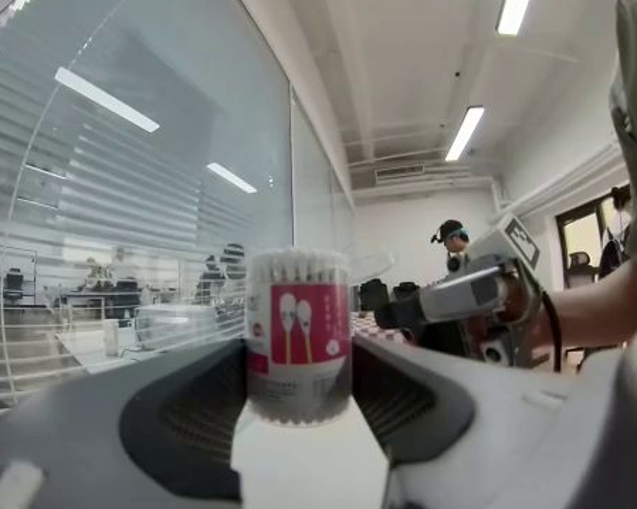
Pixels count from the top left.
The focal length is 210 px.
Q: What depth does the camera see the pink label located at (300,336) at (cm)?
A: approx. 8.0 cm
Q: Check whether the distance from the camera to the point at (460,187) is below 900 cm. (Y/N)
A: Y
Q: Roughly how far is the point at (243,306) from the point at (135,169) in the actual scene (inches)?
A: approx. 18.1 in
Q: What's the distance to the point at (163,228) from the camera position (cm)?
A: approx. 35.4 cm
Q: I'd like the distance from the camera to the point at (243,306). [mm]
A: approx. 605 mm
